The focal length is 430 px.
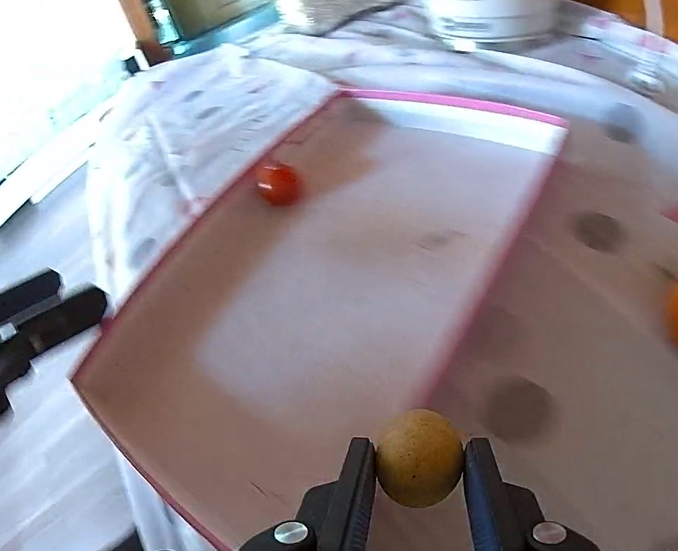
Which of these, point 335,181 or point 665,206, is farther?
point 335,181

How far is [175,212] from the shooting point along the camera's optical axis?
35.1 centimetres

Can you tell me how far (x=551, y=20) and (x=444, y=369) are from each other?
42.7 centimetres

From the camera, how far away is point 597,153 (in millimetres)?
257

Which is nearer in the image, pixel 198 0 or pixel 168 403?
pixel 168 403

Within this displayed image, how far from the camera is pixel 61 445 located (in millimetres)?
921

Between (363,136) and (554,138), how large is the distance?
14.7cm

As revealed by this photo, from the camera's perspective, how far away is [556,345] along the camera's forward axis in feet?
0.60

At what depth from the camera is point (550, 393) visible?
16.9 centimetres

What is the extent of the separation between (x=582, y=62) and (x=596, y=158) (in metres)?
0.18

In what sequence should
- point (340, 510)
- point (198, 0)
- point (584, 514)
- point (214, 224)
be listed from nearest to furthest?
point (340, 510) < point (584, 514) < point (214, 224) < point (198, 0)

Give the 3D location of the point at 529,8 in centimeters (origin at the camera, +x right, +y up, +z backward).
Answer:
(18.1, 29.1, -36.4)

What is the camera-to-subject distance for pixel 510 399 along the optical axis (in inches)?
6.78

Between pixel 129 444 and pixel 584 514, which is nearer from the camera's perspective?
pixel 584 514

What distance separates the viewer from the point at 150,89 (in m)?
0.64

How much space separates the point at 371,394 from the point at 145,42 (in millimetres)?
2742

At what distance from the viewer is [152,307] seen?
26.3 centimetres

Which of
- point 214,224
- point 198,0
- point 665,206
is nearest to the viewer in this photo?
point 665,206

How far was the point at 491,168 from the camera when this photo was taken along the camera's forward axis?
0.27 m

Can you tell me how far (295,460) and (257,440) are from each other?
2.3 centimetres

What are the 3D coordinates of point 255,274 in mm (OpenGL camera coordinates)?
(-52, 2, -265)

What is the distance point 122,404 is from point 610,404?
0.27 m

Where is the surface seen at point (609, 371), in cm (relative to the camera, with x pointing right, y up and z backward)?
(12.2, -4.1, -16.6)
